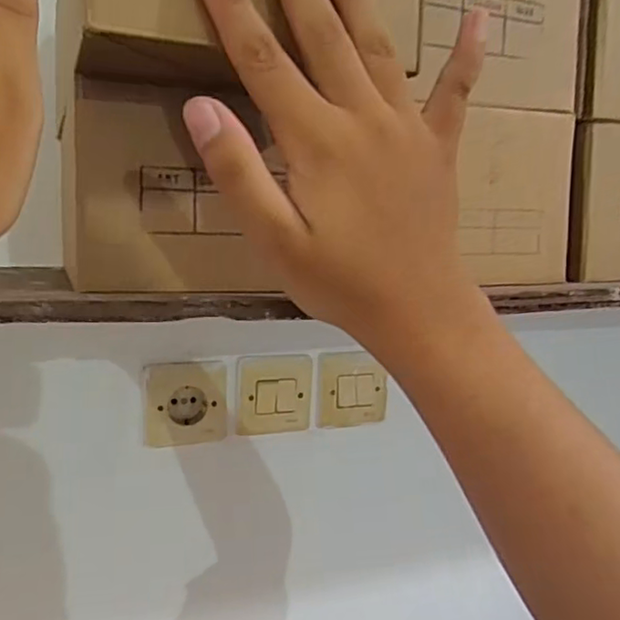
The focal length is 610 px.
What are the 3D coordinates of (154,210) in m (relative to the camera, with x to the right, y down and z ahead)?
(-0.074, -0.047, 0.284)

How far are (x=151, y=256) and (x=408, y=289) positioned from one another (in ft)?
0.41

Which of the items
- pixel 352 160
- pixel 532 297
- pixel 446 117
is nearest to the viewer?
pixel 352 160

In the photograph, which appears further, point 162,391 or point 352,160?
point 162,391

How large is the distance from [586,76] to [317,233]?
24.6cm

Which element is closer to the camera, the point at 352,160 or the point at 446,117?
the point at 352,160

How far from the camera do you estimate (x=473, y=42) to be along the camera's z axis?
0.791 feet

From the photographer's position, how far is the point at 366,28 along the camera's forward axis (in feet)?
0.78

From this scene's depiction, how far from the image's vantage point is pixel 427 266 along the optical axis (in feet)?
0.77

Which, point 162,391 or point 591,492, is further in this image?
point 162,391

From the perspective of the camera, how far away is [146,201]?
0.28 m

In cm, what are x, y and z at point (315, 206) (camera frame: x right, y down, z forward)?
(0.1, -3.7, 21.8)

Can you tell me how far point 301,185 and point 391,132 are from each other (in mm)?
40

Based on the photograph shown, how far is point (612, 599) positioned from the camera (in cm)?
22.4

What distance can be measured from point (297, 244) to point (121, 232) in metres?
0.10

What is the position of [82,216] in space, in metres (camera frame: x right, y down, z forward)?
(-0.103, -0.042, 0.270)

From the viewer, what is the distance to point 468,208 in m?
0.36

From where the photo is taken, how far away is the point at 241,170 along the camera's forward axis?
20.9 centimetres

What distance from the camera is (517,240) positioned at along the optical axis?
0.37m

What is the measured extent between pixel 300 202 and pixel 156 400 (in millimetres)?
397

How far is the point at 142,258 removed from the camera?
28.1cm

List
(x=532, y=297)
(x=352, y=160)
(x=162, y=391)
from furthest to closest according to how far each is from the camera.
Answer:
(x=162, y=391)
(x=532, y=297)
(x=352, y=160)
